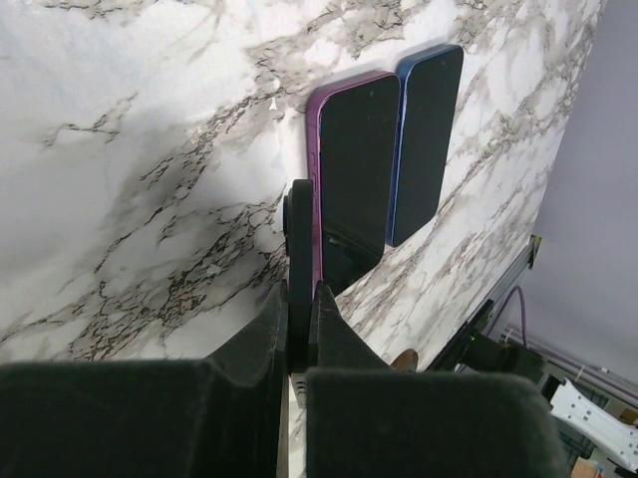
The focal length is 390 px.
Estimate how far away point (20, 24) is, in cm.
10.9
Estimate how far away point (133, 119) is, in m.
0.141
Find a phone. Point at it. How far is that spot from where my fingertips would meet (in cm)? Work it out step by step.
Where the fingertips would meet: at (304, 293), depth: about 14.9 cm
Phone: at (429, 74), depth: about 25.2 cm
Ahead = object depth - fingertip depth = 25.2 - 14.9 = 10.3 cm
Right of the fingertips: about 7.6 cm
Down from the fingertips: about -12.9 cm
Total distance = sqrt(ahead^2 + right^2 + down^2) = sqrt(10.3^2 + 7.6^2 + (-12.9)^2) = 18.2 cm
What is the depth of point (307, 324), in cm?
11.8
